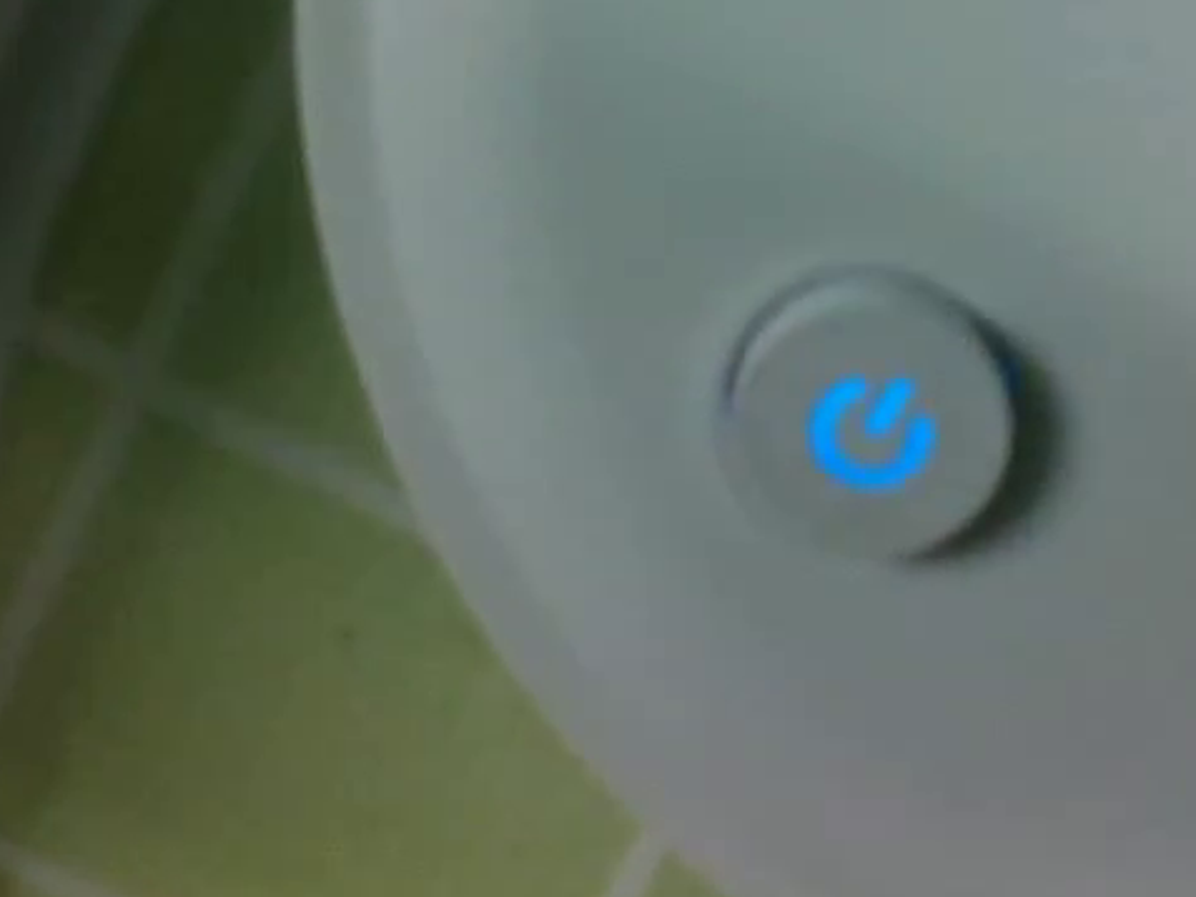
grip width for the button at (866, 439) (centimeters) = 1.5
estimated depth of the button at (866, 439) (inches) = 4.8
